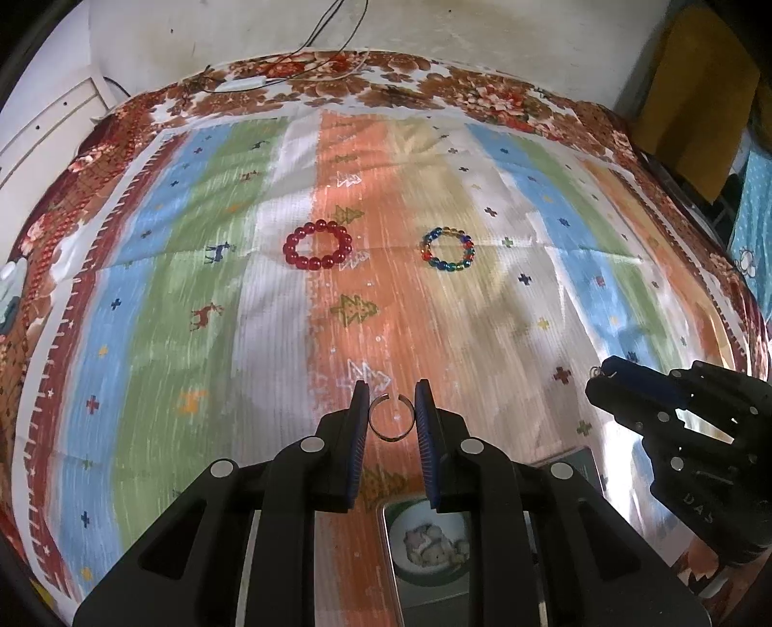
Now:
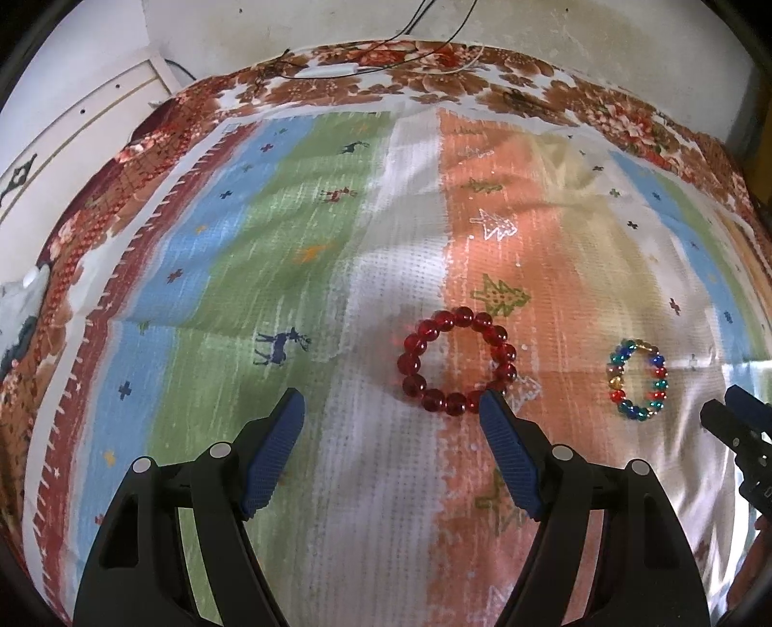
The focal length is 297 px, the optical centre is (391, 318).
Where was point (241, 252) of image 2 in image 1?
[191, 213]
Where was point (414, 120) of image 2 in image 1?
[303, 121]
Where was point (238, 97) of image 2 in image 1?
[169, 110]
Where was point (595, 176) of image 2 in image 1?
[437, 142]
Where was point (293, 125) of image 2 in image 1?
[215, 132]
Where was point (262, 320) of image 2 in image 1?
[209, 240]
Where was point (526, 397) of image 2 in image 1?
[359, 260]
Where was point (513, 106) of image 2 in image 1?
[388, 100]
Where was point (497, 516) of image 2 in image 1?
[344, 316]
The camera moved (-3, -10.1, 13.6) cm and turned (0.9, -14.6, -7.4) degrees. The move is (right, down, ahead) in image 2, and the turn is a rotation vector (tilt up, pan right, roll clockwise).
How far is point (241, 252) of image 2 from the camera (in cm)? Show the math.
In image 1: (191, 213)
Lens distortion: too large to triangulate
Depth ≈ 22.0 cm
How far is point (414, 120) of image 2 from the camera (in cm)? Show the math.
In image 1: (303, 121)
Lens distortion: too large to triangulate
Depth ≈ 34.1 cm
